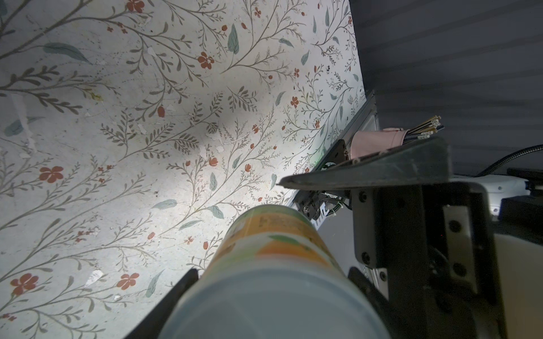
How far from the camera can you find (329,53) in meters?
0.387

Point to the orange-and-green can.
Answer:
(273, 264)

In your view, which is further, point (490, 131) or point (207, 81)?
point (490, 131)

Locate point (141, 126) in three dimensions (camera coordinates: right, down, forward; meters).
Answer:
(-0.136, -0.042, 0.198)

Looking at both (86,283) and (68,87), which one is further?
(86,283)

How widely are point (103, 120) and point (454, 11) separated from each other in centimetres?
59.5

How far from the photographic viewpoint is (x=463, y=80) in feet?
1.371

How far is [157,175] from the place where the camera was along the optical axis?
0.699 ft

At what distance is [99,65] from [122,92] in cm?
2.4

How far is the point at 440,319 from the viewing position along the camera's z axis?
0.095m

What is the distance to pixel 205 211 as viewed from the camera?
257mm

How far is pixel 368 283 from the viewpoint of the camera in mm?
80

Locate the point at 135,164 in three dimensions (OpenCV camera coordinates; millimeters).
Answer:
(-142, -5, 199)

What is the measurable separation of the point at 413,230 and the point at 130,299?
279mm

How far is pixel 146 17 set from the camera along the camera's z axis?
0.189 m

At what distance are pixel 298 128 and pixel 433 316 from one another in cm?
29.7

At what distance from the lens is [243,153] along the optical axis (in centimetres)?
28.5

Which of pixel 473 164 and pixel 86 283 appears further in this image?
pixel 473 164
